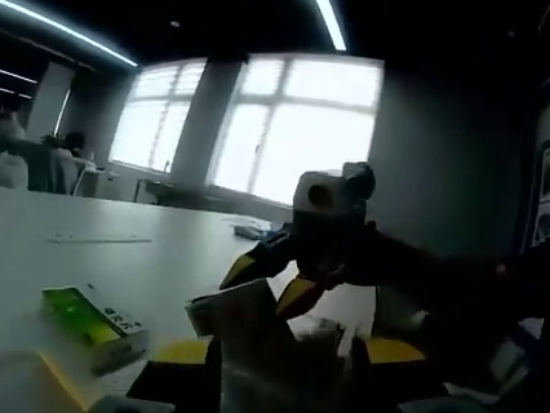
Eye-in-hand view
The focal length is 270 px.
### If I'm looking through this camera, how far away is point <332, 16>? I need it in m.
2.06m.

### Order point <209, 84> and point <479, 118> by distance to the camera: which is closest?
Point <479, 118>.

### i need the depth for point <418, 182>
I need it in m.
2.06m.

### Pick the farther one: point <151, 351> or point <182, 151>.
Point <182, 151>.

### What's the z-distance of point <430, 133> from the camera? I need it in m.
2.06m.

